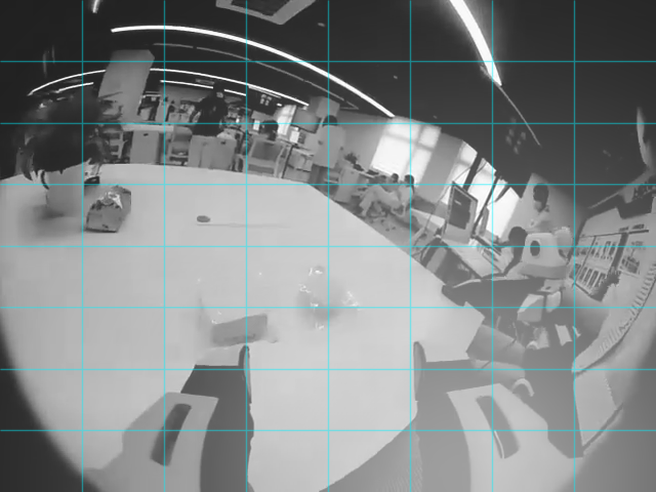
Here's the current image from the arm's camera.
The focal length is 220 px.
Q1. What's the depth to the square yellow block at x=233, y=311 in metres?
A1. 0.25

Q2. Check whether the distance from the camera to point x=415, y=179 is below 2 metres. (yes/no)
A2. no

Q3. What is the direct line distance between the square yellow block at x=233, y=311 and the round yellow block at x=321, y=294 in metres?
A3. 0.16

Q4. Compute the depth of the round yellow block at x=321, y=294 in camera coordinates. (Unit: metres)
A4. 0.37

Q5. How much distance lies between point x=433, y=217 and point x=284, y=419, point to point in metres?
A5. 2.57

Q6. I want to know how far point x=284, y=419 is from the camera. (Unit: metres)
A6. 0.18

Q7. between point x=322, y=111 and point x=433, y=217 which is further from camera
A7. point x=322, y=111

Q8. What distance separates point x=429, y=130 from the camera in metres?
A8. 4.47

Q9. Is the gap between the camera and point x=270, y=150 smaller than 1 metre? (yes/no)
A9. no

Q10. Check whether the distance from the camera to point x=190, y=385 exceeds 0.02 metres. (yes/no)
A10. yes

